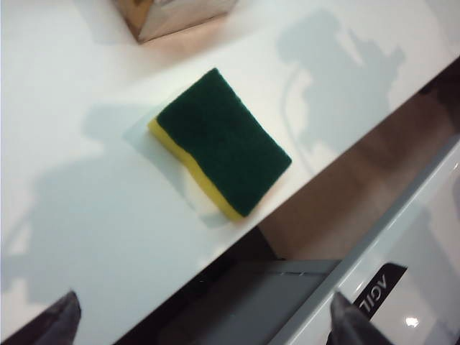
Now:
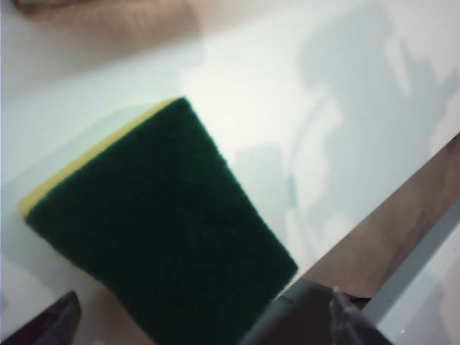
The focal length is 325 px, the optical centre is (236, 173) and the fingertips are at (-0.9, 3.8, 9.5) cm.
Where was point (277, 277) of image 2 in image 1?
[280, 164]
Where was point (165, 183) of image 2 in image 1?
[211, 107]
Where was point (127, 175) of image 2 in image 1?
[194, 103]
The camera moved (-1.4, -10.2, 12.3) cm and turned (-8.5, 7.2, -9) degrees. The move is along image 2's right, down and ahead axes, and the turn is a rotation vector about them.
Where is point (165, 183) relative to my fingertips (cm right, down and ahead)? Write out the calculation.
Same point in image 1: (211, 107)
Lens distortion: small
Without the rotation = (211, 107) rotated by (8.5, -7.2, 9) degrees = (183, 47)
Shift in y = 47 - 183 = -136 px
Pixels from centre = 47 - 173 = -126 px
Depth = (focal length * move down - pixels from centre * move ahead) / shift = (325 * (-10.2) - (-126) * 12.3) / (-136) = (-3315 - (-1549.8)) / (-136) = -1765.2 / (-136) = 13.0 cm
Right of the camera = (x - centre x) * depth / focal length = (165 - 236) * 13.0 / 325 = -2.8 cm
Down from the camera = (y - centre y) * depth / focal length = (183 - 173) * 13.0 / 325 = 0.4 cm
Offset = (right, down, depth) - fingertips = (-2.8, 0.4, 13.0) - (-0.9, 3.8, 9.5) = (-1.9, -3.4, 3.5) cm
Between the fingers? no
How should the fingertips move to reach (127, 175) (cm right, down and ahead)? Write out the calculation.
Same point in image 1: (194, 103)
Lens distortion: small
Without the rotation = (194, 103) rotated by (8.5, -7.2, 9) degrees = (165, 39)
Shift in y = 39 - 175 = -136 px
Pixels from centre = 39 - 173 = -134 px
Depth = (focal length * move down - pixels from centre * move ahead) / shift = (325 * (-10.2) - (-134) * 12.3) / (-136) = (-3315 - (-1648.2)) / (-136) = -1666.8 / (-136) = 12.3 cm
Right of the camera = (x - centre x) * depth / focal length = (127 - 236) * 12.3 / 325 = -4.1 cm
Down from the camera = (y - centre y) * depth / focal length = (175 - 173) * 12.3 / 325 = 0.1 cm
Offset = (right, down, depth) - fingertips = (-4.1, 0.1, 12.3) - (-0.9, 3.8, 9.5) = (-3.2, -3.7, 2.8) cm
Between the fingers? no
